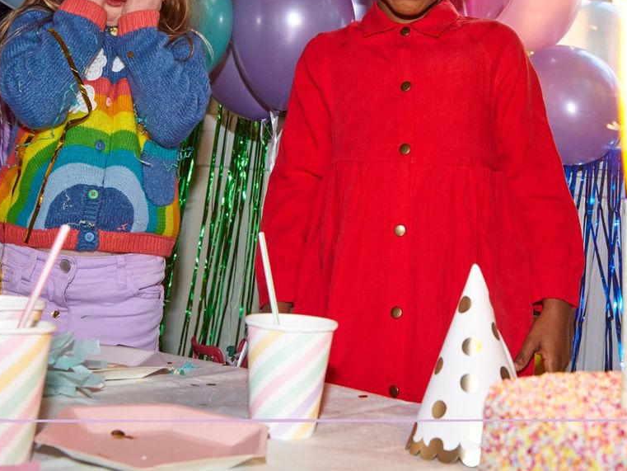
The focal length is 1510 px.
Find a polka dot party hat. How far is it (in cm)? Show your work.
Pixel: (462, 380)
Opposite edges: (441, 460), (479, 268)
Apparent span = sqrt((479 - 441)^2 + (460 - 268)^2) = 196 px
Real span: about 16.3 cm
Distance from the camera = focal length * real span / apparent span = 1510 * 16.3 / 196 = 125.6 cm
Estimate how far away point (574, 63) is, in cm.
287.0
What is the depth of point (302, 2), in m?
2.702
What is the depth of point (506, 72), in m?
2.048
